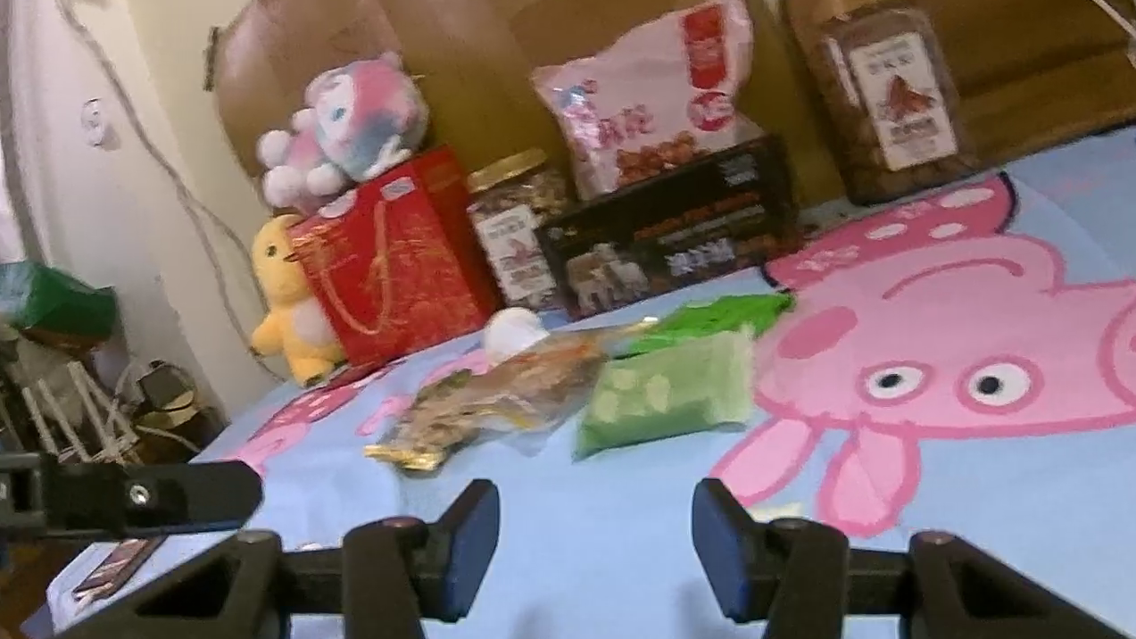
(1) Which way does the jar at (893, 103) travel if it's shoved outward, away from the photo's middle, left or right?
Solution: Right
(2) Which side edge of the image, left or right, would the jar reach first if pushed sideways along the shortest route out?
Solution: Right
